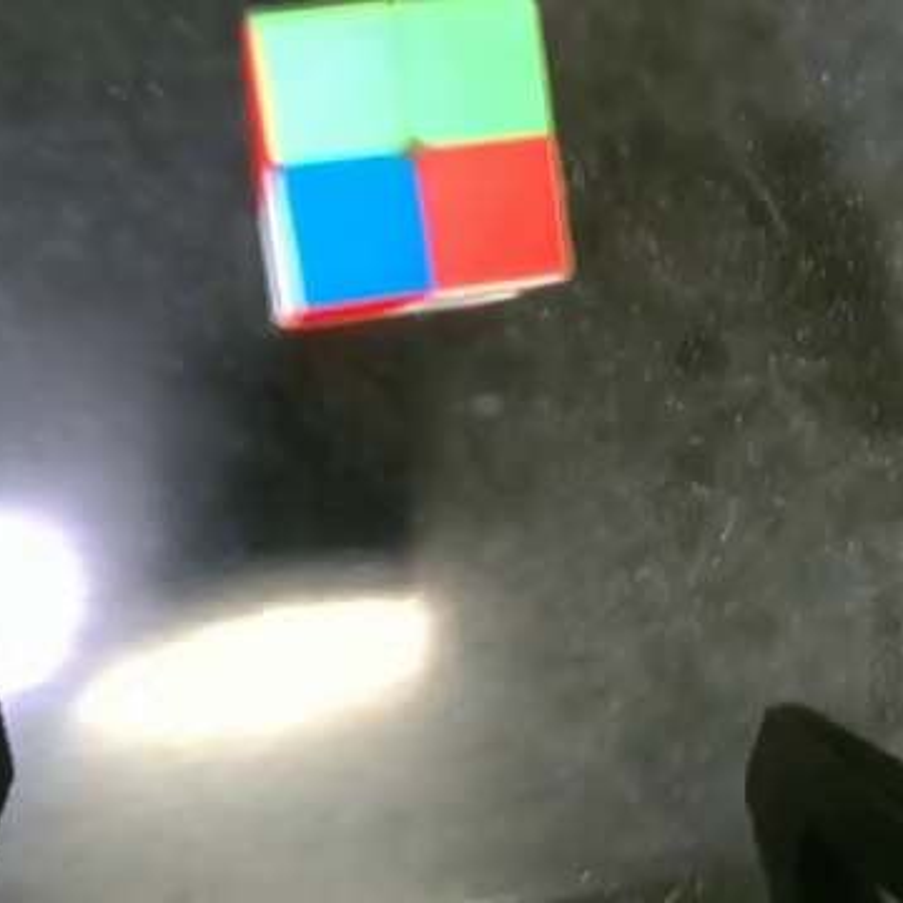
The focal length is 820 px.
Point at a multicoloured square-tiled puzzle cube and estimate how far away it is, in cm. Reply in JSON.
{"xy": [410, 174], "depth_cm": 14.2}
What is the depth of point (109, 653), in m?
0.19
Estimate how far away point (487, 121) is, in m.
0.14
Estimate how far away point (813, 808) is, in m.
0.08
